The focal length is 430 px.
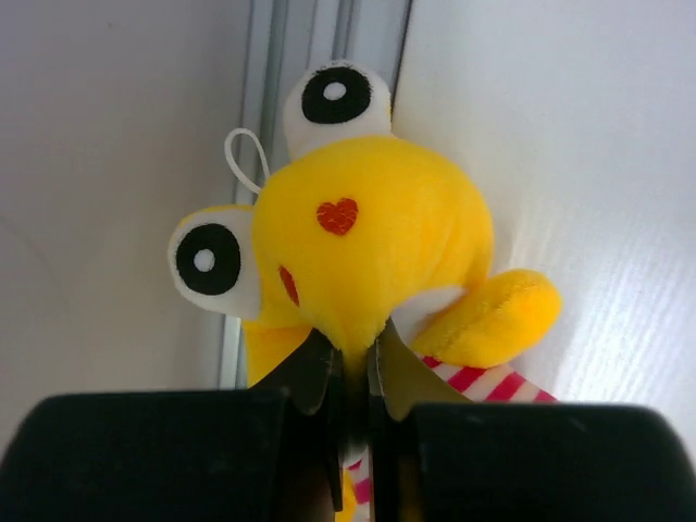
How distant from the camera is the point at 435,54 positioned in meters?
0.16

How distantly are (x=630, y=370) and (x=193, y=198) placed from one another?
0.20 m

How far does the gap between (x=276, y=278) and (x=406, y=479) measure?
9.4 centimetres

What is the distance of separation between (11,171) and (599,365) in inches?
9.79

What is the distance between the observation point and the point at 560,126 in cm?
16.1

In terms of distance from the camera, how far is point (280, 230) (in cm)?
11.8

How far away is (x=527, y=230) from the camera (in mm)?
171

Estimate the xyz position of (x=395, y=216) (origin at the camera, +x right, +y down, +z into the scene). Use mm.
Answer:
(11, -12, 114)

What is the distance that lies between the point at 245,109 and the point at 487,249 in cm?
12.5

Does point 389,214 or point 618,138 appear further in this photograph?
point 618,138

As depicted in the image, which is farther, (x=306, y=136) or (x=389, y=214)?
(x=306, y=136)

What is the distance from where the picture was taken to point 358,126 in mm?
134

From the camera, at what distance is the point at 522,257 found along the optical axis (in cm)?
17.4

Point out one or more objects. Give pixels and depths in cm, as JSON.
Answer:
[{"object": "metal track", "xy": [261, 65], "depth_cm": 19.1}]

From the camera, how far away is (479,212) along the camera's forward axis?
13.5 cm

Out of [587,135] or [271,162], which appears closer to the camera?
[587,135]

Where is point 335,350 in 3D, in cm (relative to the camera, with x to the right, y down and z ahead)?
(-0.4, 2.1, 10.1)

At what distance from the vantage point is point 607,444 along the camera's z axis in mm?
31
